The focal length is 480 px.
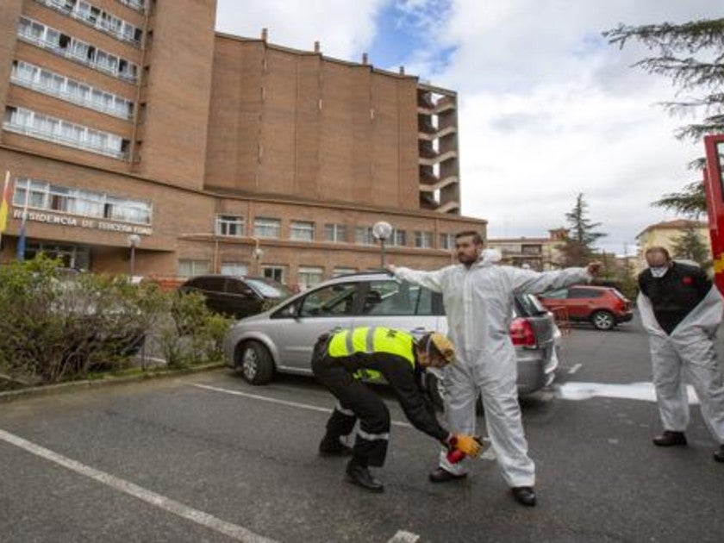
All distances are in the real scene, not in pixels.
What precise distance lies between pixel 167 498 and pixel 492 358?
8.17ft

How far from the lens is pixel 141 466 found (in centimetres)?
377

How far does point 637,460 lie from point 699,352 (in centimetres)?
114

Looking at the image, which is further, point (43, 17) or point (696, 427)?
point (43, 17)

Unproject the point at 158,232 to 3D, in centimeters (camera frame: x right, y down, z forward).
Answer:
(-1312, -252, 3030)

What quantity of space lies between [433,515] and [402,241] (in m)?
40.5

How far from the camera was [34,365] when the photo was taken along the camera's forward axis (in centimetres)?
602

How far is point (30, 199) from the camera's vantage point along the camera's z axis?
81.5 ft

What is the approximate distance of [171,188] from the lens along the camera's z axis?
31475 millimetres

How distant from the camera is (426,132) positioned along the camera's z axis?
173 feet

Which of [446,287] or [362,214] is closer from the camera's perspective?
[446,287]

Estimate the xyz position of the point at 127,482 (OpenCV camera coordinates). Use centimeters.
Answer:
(-174, 155, 347)

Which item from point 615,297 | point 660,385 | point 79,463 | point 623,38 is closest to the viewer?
point 79,463

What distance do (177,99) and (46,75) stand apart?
8059mm

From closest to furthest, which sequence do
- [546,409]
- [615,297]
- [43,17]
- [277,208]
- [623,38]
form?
[546,409], [623,38], [615,297], [43,17], [277,208]

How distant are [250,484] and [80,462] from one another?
1.49 meters

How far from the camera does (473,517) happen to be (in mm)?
3115

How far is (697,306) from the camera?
4.60 metres

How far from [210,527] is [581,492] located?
2.57 metres

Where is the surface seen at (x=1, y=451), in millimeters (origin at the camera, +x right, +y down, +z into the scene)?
(-3088, 1536, 3967)

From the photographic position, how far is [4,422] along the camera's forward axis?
4740 millimetres

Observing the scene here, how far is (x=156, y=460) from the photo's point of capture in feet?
12.8
